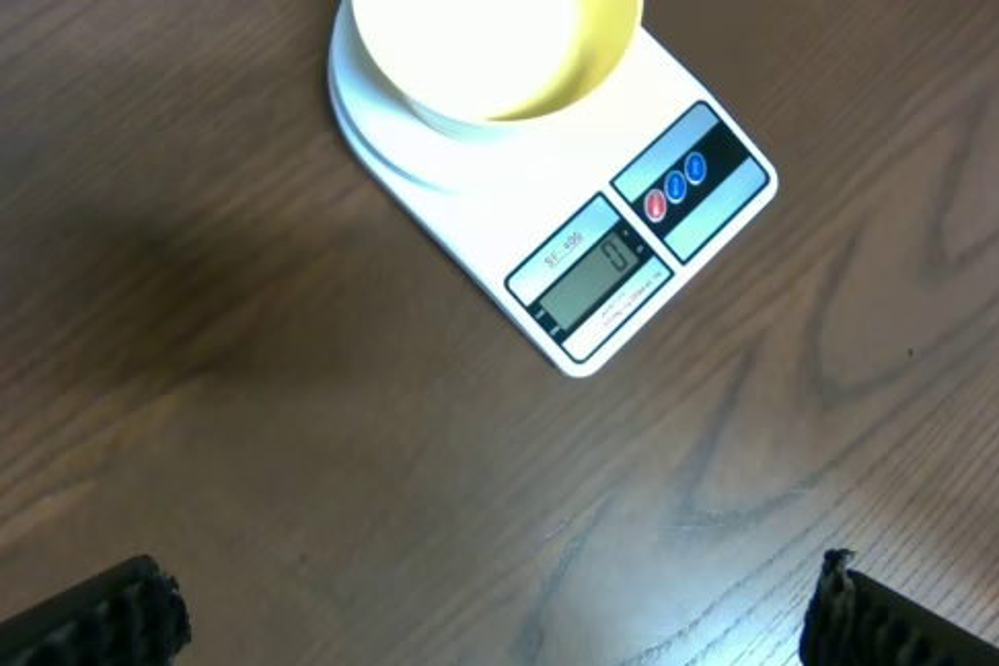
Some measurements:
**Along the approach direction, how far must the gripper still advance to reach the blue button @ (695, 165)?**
Approx. 27.4 centimeters

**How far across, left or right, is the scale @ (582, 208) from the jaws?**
4.1 centimeters to the right

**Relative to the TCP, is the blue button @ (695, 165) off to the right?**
Yep

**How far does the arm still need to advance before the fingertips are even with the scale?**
Approx. 25.5 centimeters

